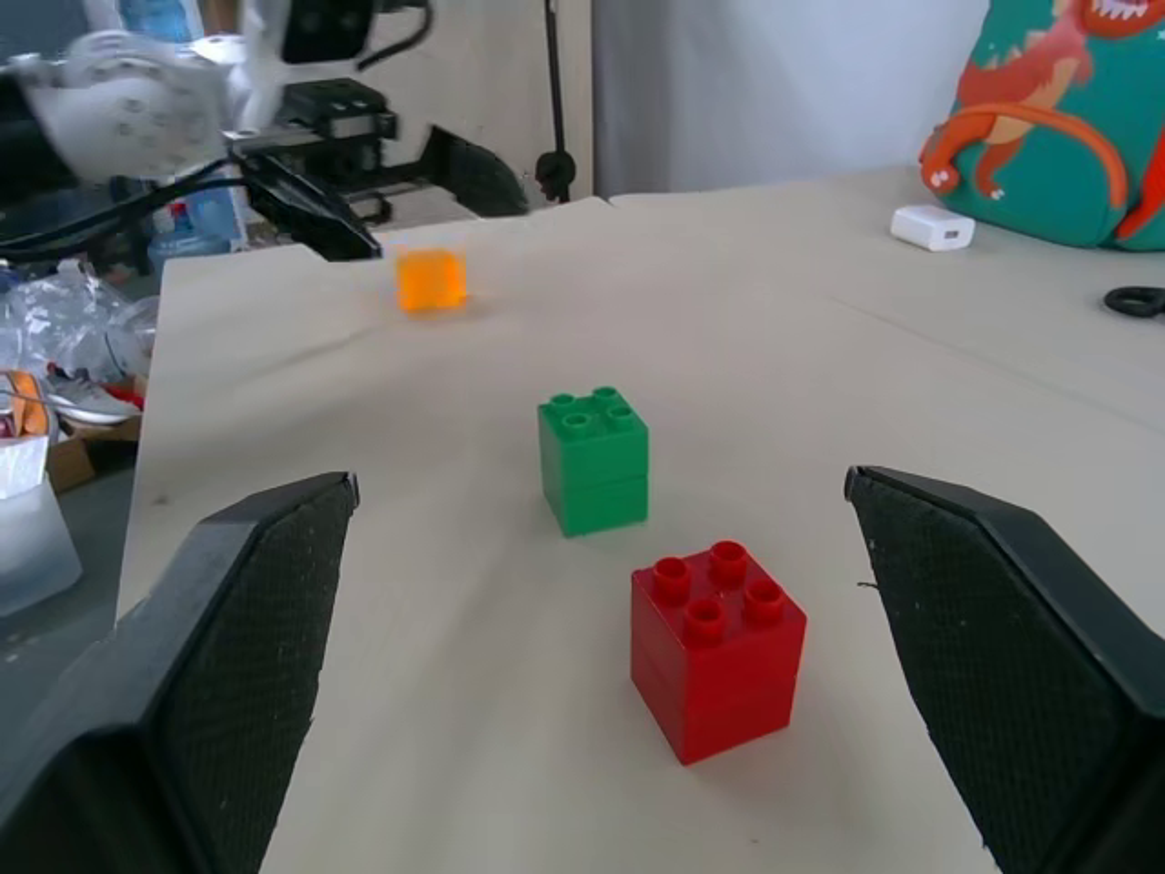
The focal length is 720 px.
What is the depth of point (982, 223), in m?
0.605
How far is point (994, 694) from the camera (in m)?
0.070
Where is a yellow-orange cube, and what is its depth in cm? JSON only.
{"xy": [430, 279], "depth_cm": 44.9}
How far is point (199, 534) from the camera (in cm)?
7.6
